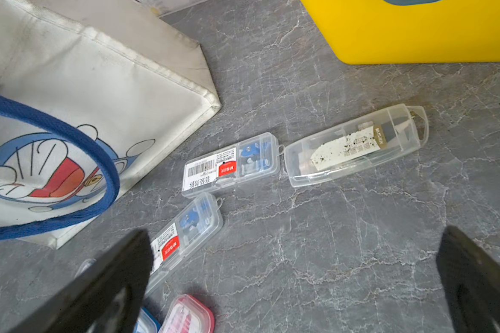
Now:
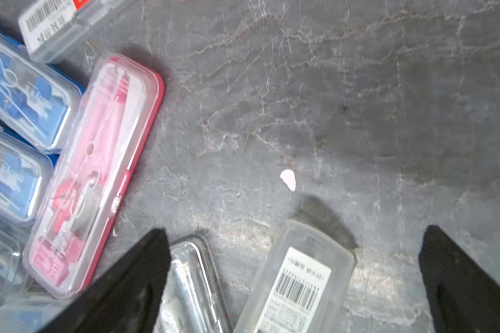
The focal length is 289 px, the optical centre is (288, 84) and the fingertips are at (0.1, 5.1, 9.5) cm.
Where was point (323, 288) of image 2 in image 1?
out of view
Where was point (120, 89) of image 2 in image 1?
[184, 327]
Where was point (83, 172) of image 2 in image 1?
out of view
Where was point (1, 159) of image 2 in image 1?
out of view
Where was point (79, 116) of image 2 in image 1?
out of view
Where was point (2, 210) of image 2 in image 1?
out of view
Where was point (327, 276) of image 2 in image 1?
out of view
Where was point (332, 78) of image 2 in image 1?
[332, 316]
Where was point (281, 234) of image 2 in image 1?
out of view
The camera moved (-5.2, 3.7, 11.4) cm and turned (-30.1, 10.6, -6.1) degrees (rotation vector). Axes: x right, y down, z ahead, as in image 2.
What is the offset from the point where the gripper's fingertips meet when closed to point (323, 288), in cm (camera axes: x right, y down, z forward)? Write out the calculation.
Match in image 1: out of view, so can't triangulate
Depth by eye ~ 15.2 cm
Right of the camera ~ 1.8 cm
Down from the camera ~ 10.1 cm
Offset = (right, down, depth) - fingertips = (1.8, 10.1, 15.2) - (0.1, 5.1, 9.5) = (1.7, 5.0, 5.7) cm
Between the fingers? no
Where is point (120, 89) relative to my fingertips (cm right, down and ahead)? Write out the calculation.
Match in image 1: (184, 327)
Lens distortion: small, but non-square pixels can throw off triangulation
Depth by eye ~ 19.3 cm
Right of the camera = (x - centre x) * depth / focal length = (120 - 288) * 19.3 / 289 = -11.2 cm
Down from the camera = (y - centre y) * depth / focal length = (89 - 84) * 19.3 / 289 = 0.3 cm
Offset = (right, down, depth) - fingertips = (-11.2, 0.3, 19.3) - (0.1, 5.1, 9.5) = (-11.3, -4.8, 9.8) cm
Between the fingers? no
